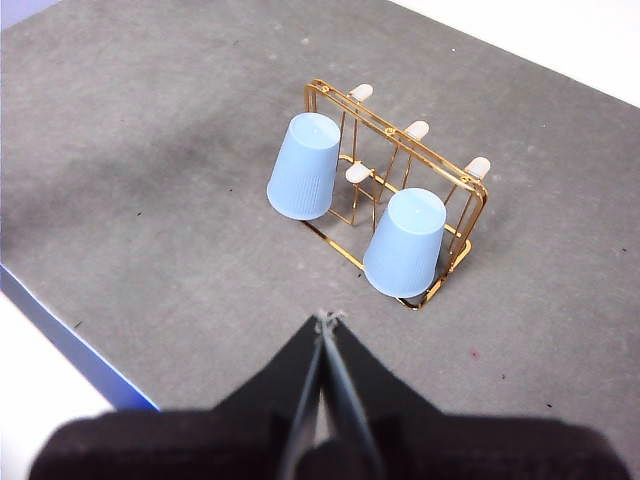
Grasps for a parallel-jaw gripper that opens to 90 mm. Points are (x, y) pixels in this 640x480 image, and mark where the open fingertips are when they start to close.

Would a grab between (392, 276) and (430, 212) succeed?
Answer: No

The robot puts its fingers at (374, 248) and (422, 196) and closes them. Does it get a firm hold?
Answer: No

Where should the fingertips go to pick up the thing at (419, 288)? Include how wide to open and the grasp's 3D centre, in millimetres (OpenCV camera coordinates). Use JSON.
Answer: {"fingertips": [[369, 222], [450, 249]], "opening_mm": 83, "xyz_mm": [80, -3, 445]}

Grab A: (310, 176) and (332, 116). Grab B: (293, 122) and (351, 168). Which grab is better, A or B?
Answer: B

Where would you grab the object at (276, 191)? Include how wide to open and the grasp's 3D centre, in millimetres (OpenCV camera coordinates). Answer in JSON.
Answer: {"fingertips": [[271, 155], [348, 156]], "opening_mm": 81, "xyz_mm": [-19, -87, 476]}

